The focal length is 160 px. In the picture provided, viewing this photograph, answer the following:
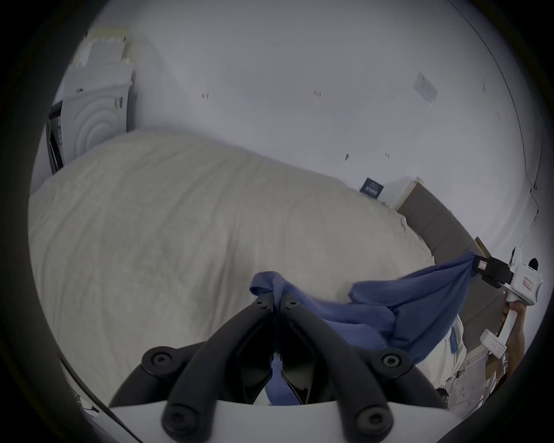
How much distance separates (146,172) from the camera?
17.10 inches

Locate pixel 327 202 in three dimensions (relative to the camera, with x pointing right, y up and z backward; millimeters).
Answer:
(221, 89, -707)

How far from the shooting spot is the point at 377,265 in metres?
0.493

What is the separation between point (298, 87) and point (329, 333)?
1.050 m

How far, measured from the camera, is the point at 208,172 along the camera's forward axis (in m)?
0.560

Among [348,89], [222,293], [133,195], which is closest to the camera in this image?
[222,293]

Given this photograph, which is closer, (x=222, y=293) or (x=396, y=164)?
(x=222, y=293)

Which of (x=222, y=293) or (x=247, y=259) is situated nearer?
(x=222, y=293)

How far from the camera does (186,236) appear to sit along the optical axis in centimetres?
33.4

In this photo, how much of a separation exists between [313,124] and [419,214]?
91.7 cm

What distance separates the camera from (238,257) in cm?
35.0

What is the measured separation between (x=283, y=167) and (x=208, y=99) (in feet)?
2.144

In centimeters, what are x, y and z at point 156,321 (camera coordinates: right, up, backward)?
(-20.3, -16.7, -19.1)

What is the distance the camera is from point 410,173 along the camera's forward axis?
3.171ft

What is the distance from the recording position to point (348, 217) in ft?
2.219

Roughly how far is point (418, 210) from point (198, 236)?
126.0cm

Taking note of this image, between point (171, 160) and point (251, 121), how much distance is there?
54.6cm

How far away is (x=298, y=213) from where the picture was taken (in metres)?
0.556

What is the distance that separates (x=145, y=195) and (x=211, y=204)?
20.8cm

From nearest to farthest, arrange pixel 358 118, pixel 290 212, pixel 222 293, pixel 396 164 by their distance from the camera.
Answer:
pixel 222 293
pixel 290 212
pixel 358 118
pixel 396 164

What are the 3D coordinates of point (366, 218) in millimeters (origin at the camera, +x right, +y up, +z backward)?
(444, 17, -738)

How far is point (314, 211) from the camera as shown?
605mm

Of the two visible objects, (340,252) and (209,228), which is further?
(340,252)
